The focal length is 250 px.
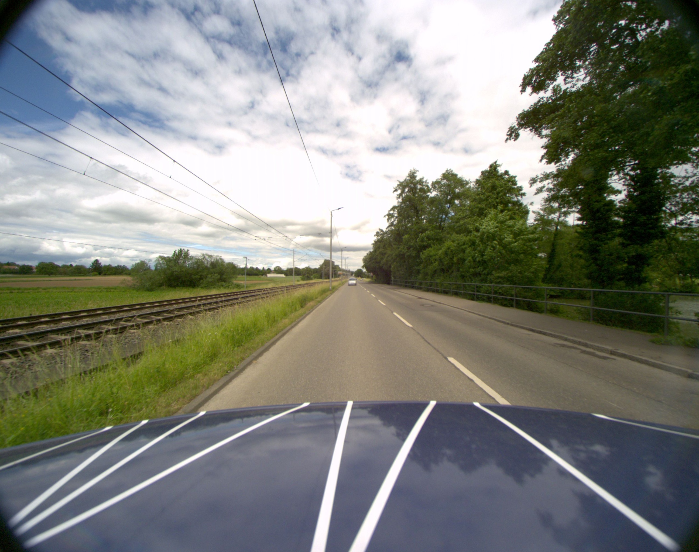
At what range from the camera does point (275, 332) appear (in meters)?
7.30

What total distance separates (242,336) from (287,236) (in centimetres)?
2179

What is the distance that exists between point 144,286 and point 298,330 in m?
61.2

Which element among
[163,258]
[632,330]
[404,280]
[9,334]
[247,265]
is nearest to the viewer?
[9,334]

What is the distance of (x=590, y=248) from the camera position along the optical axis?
12.5 m

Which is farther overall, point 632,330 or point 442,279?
point 442,279

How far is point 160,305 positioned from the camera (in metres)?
14.8

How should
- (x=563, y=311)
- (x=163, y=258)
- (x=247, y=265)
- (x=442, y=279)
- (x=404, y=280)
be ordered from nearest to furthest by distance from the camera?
1. (x=563, y=311)
2. (x=442, y=279)
3. (x=247, y=265)
4. (x=404, y=280)
5. (x=163, y=258)

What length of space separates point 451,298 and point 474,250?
12.5 feet

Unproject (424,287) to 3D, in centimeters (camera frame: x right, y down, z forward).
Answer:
(822, 95, 2742)

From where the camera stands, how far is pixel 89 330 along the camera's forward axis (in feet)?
25.5

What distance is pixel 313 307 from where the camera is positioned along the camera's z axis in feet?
43.2

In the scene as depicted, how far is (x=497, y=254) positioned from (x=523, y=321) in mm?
7185

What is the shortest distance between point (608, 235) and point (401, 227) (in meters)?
20.7

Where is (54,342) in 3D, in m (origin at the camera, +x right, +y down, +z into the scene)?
(-7.97, 1.73, 6.59)

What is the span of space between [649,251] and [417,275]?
20.5 m

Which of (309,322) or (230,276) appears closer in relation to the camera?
(309,322)

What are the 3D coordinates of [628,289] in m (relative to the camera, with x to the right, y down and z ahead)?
(13.30, 0.54, 11.76)

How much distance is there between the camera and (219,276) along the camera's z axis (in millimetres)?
58109

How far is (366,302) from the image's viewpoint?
1569cm

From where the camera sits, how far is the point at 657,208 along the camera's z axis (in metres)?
11.6

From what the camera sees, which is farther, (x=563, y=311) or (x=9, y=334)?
(x=563, y=311)

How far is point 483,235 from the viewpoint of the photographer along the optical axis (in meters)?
16.2
